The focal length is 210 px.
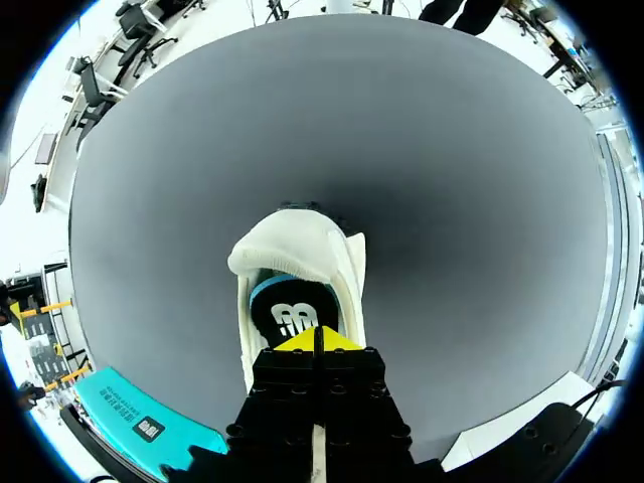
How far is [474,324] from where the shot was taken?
0.598 feet

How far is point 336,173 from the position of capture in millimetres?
195

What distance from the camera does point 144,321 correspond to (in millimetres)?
238

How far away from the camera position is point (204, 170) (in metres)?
0.21

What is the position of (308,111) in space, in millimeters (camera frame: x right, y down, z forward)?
(-12, -146, 196)

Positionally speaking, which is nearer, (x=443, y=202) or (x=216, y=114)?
(x=443, y=202)

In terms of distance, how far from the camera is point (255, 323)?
122mm

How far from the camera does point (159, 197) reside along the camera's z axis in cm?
22.4

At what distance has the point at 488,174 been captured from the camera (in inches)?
6.84

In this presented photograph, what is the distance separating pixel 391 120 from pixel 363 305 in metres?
0.19

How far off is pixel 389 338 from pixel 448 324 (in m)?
0.07

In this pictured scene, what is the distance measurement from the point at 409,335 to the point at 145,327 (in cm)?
37.9

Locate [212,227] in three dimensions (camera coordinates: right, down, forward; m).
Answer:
(-0.118, -0.021, 0.213)

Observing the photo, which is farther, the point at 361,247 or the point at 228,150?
the point at 228,150

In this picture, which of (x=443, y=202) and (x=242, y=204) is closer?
(x=443, y=202)

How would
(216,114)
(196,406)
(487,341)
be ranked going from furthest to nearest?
(196,406) > (216,114) > (487,341)

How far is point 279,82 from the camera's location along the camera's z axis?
19.8 centimetres

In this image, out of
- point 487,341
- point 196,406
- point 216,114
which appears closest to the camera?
point 487,341

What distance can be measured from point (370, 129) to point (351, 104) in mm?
38

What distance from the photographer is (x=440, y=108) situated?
17.7cm

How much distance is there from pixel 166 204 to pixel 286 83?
0.21 m

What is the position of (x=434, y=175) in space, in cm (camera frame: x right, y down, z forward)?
(11.5, -7.2, 18.3)

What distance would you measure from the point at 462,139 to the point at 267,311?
254 millimetres
